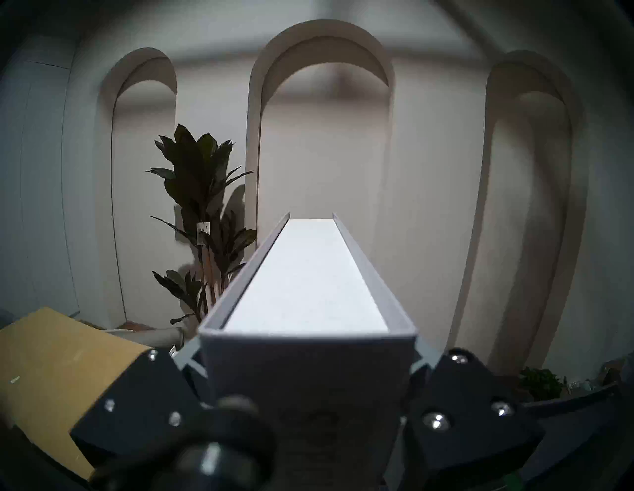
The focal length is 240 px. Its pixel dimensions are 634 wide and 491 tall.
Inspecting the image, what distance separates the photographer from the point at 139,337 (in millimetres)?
1488

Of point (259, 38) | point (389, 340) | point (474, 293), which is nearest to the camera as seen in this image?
point (389, 340)

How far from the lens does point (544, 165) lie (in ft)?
4.095

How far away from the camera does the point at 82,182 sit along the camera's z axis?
1565 mm

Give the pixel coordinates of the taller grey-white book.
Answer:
(305, 281)

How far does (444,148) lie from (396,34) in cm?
66.8

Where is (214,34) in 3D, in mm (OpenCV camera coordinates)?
(-583, -1259, 1223)

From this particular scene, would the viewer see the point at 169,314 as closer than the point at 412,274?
No

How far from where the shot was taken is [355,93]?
1.358m

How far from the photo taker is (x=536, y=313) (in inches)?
56.20

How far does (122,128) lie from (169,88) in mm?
522

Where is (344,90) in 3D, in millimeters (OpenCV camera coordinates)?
(199, -922, 1365)

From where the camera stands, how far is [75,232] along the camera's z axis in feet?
5.488

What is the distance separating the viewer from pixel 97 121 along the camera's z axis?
147.9 centimetres

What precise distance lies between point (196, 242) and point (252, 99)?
0.896 meters

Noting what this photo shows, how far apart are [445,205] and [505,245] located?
0.582 meters

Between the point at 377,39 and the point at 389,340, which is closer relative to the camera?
the point at 389,340

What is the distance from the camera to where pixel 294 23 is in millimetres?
1155
